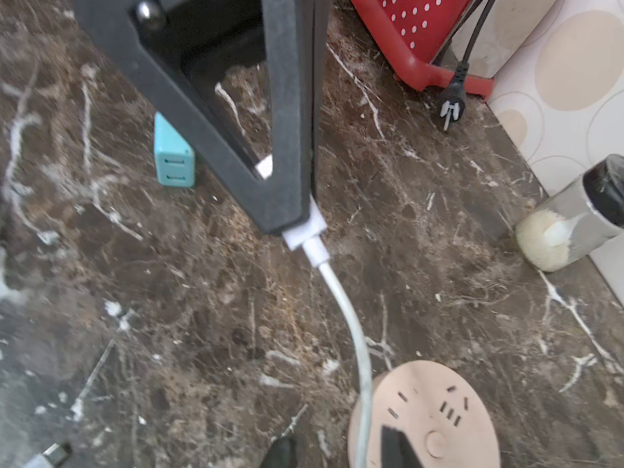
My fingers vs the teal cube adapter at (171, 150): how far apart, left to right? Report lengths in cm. 11.8 left
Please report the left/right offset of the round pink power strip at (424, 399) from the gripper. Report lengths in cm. 5.7 right
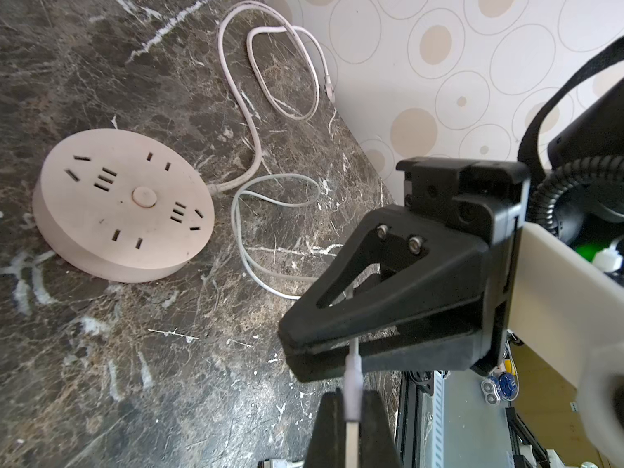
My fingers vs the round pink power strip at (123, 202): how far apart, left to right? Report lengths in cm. 15.1 left
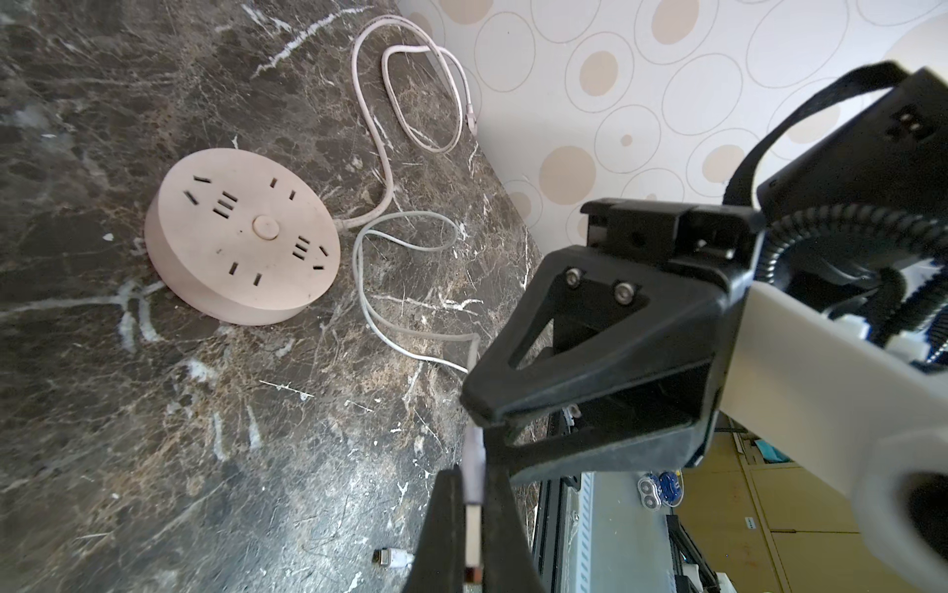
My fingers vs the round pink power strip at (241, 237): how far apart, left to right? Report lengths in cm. 13.2 left
